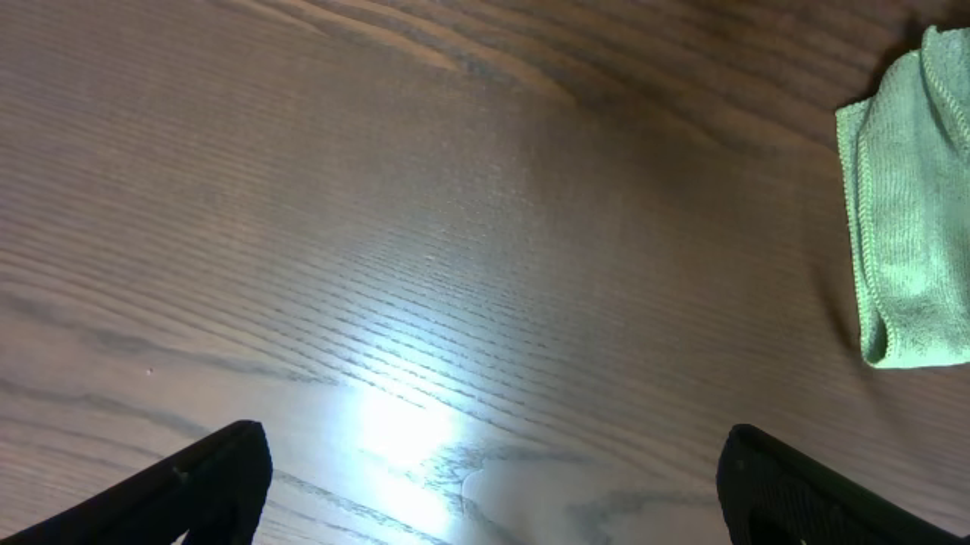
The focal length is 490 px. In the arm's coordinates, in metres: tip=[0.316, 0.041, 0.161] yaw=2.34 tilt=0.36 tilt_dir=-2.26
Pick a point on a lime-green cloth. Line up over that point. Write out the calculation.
Lime-green cloth: at (904, 133)
Where the gripper would land: (499, 303)
Error right in the picture ≈ 0.193 m
Error up in the picture ≈ 0.089 m
Picture right, in the arm's axes = (cos(yaw), sin(yaw)) = (cos(2.34), sin(2.34)) = (-0.696, 0.718)
Picture up, in the arm's axes = (-sin(yaw), cos(yaw)) = (-0.718, -0.696)
Move = error right × picture right + error up × picture up = 0.193 × (-0.696, 0.718) + 0.089 × (-0.718, -0.696) = (-0.198, 0.077) m
Target = tip + move = (0.316, 0.041) + (-0.198, 0.077) = (0.118, 0.118) m
Distance to move = √((-0.198)² + 0.077²) = 0.212 m
Lined up already (within 0.02 m)? 0.212 ≥ 0.02, so no
